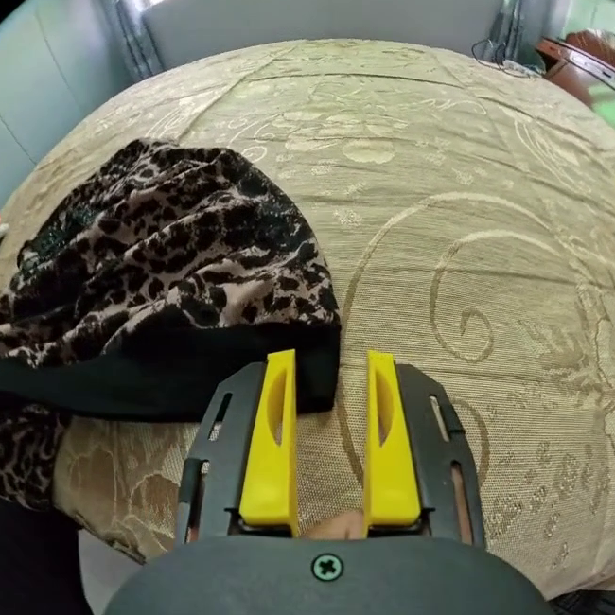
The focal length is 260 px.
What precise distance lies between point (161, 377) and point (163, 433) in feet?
0.152

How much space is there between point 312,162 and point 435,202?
170 millimetres

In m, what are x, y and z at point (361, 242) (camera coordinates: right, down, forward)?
(0.053, -0.066, 0.259)

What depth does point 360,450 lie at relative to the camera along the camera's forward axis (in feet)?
0.524

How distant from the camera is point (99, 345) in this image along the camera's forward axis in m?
0.222

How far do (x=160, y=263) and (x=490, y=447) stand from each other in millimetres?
349

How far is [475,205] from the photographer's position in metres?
0.280

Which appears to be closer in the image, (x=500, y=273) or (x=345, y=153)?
(x=500, y=273)

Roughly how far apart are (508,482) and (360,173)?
36.4cm

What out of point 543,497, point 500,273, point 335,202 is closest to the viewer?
point 543,497

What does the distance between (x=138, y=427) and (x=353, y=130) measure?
483 millimetres

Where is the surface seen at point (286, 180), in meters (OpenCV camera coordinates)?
(-0.029, -0.164, 0.326)

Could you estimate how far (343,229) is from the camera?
0.270 meters

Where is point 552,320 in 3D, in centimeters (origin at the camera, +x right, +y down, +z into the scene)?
(24.6, -0.2, 19.6)

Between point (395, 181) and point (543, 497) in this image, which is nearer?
point (543, 497)

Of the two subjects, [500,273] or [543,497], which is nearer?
[543,497]

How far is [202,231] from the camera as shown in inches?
10.44

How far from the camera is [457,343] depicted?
0.639 feet

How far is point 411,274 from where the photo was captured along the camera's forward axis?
0.233m

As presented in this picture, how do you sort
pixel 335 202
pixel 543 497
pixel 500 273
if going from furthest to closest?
pixel 335 202, pixel 500 273, pixel 543 497

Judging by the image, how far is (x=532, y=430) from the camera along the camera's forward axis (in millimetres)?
147

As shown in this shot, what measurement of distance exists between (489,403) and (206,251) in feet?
0.976

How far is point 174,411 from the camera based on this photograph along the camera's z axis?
183 mm
